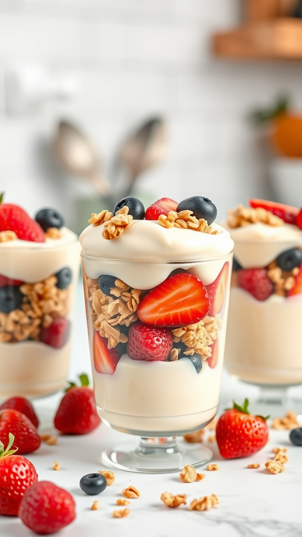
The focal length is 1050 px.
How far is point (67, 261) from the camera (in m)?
0.562
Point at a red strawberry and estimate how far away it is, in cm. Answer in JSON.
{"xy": [175, 302], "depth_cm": 47.6}
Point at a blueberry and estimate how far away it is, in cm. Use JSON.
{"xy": [199, 207], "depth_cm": 48.7}
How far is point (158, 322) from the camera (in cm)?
47.6
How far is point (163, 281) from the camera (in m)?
0.477
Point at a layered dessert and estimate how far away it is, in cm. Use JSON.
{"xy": [157, 312], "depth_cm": 47.4}
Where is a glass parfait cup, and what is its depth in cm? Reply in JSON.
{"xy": [155, 382], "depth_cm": 48.8}
